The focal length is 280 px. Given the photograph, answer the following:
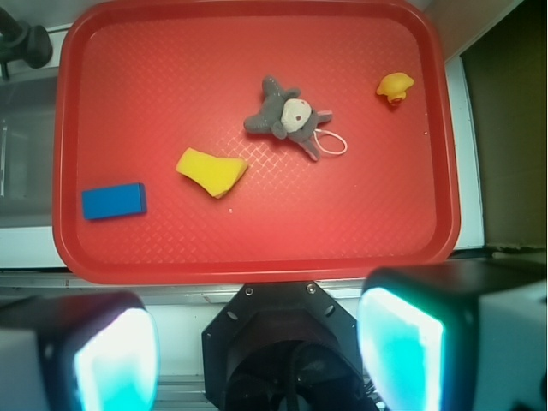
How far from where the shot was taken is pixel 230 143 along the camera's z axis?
0.945 feet

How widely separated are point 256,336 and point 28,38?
380 mm

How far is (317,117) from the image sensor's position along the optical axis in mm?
263

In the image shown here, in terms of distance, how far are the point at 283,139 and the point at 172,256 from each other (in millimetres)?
158

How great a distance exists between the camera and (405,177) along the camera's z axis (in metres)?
0.289

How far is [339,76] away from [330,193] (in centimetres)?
12.6

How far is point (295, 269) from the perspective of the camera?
273 millimetres

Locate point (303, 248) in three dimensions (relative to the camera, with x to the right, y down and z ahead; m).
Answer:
(0.043, 0.039, 0.283)

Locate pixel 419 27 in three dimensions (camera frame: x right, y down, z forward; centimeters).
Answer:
(17.7, -20.2, 29.4)

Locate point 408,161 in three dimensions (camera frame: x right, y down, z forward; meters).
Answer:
(0.155, -0.050, 0.290)

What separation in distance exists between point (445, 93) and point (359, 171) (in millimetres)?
128

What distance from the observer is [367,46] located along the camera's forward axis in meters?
0.297

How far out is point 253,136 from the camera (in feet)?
0.947

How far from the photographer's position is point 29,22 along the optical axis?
0.282 meters

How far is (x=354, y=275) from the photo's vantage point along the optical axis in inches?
10.81

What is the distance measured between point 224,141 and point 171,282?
0.149 m

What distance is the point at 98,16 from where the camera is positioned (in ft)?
0.927
